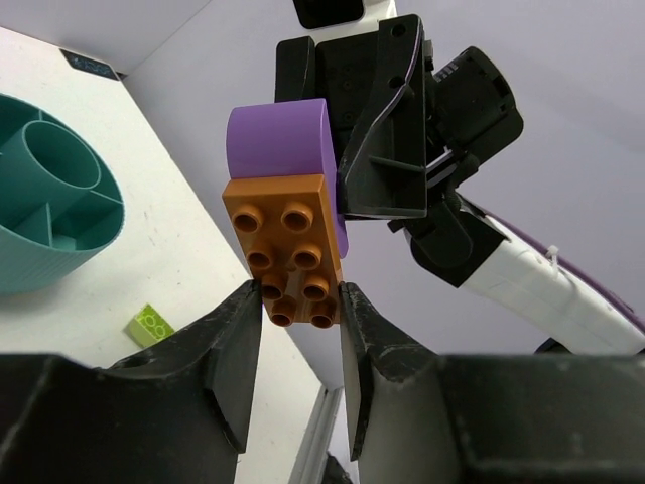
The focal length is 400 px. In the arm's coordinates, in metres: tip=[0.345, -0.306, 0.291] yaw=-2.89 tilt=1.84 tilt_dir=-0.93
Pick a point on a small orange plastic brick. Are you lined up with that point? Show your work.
Small orange plastic brick: at (287, 235)
Where the gripper would land, going straight down: (296, 293)
Error right in the image ~ -0.023 m
Error up in the image ~ -0.011 m, ignoring height (the point only appears above the landing spot because of the viewpoint)
Image right, in the arm's axes = (cos(yaw), sin(yaw)) = (cos(-2.89), sin(-2.89)) = (-0.969, -0.249)
Image up, in the arm's axes = (-sin(yaw), cos(yaw)) = (0.249, -0.969)
Move = error right * image right + error up * image up = -0.023 * (-0.969, -0.249) + (-0.011) * (0.249, -0.969) = (0.020, 0.016) m
New position = tip + move = (0.345, -0.306) + (0.020, 0.016) = (0.365, -0.290) m
Length of the move = sqrt(0.020**2 + 0.016**2) = 0.026 m
Lined up (within 0.02 m)? 0.026 >= 0.02, so no
